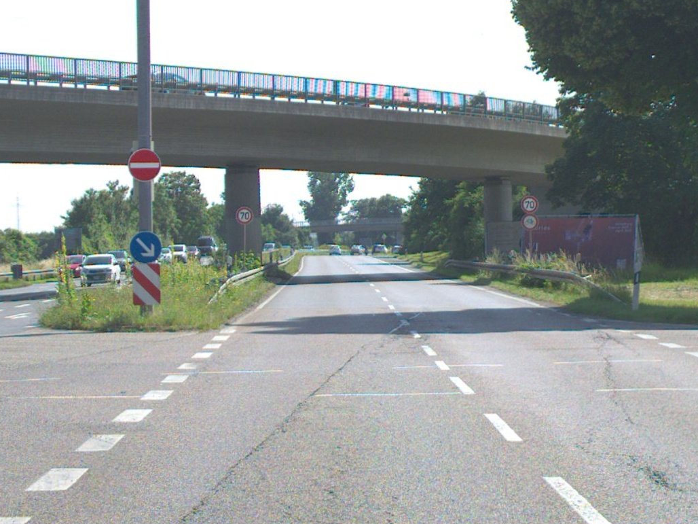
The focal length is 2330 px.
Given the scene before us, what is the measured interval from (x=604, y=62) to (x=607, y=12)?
1311 millimetres

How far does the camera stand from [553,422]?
20076mm

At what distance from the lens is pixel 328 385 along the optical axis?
25.7 m

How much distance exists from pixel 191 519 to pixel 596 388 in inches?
490

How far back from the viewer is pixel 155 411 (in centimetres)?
2156

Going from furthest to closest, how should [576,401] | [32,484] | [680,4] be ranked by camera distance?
1. [680,4]
2. [576,401]
3. [32,484]

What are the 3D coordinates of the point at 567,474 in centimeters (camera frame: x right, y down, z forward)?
(146, 141, 1550)

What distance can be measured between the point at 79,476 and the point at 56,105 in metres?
64.7

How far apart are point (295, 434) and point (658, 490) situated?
509 cm

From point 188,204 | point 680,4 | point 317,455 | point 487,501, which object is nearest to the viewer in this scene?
point 487,501

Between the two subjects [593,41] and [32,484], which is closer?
[32,484]

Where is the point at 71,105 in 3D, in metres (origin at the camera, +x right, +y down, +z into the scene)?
(-9.52, -5.32, 79.94)

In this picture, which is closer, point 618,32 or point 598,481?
point 598,481

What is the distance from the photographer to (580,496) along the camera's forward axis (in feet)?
46.4

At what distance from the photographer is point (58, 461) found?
54.5 feet

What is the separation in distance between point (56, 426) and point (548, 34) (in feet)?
114

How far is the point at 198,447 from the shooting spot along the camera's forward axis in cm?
1777

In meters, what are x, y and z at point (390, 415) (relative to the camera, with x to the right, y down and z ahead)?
(0.37, 1.36, 20.83)

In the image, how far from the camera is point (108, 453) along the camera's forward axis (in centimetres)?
1714

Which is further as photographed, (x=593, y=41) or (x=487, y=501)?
(x=593, y=41)

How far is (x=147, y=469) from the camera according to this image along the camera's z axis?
52.6ft

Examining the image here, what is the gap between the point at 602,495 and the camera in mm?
14155

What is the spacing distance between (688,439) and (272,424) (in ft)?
12.4
